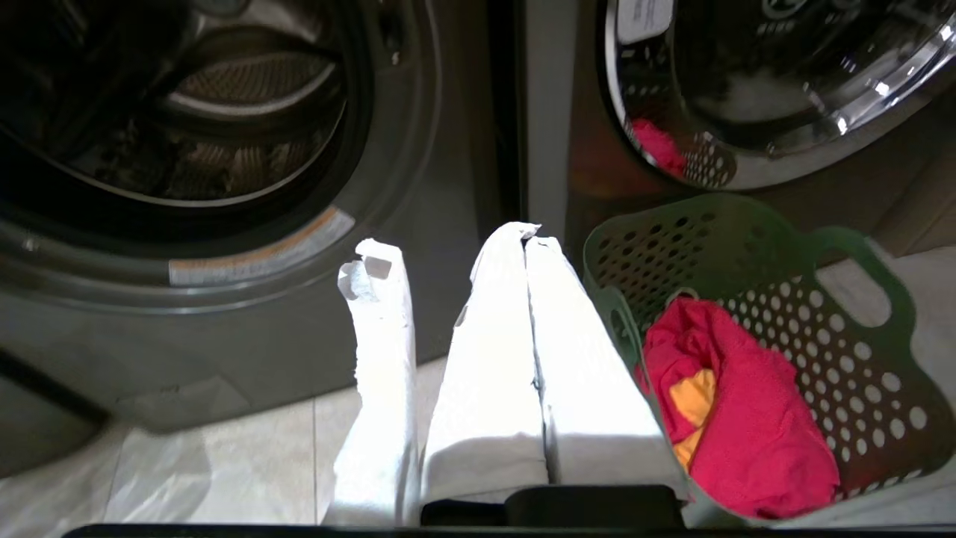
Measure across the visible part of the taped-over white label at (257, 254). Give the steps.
Actual size ~ 24.3 cm
Edges: (171, 283), (354, 223)
Size in pixels = sqrt((354 - 171)**2 + (283 - 223)**2) = 193 px
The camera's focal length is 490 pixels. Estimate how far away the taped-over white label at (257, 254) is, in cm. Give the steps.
Distance = focal length * actual size / size in pixels = 490 * 24.3 / 193 = 61.7 cm
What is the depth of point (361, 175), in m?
0.580
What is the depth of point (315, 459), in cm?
79.2
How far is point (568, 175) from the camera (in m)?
0.607
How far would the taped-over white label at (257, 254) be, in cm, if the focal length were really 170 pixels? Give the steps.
Distance = focal length * actual size / size in pixels = 170 * 24.3 / 193 = 21.4 cm
